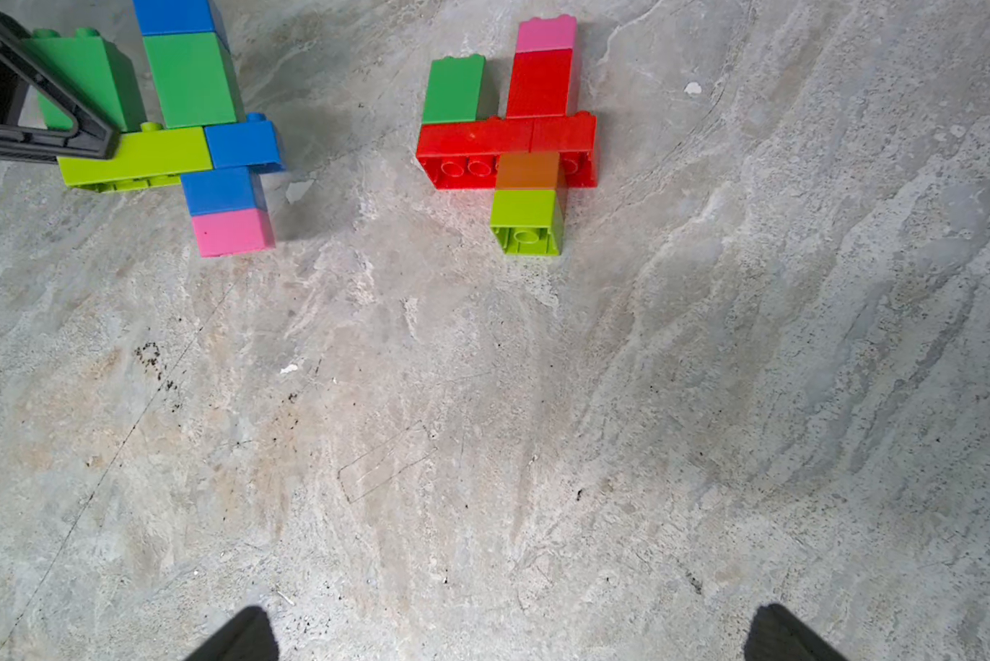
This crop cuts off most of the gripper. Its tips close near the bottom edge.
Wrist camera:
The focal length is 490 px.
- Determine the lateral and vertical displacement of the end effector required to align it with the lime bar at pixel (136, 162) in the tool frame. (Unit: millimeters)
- 184 mm to the left, then 61 mm up
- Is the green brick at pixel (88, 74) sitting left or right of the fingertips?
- left
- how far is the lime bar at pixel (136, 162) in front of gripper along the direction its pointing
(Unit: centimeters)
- 19.2 cm
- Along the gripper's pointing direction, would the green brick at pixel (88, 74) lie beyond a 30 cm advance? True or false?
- false
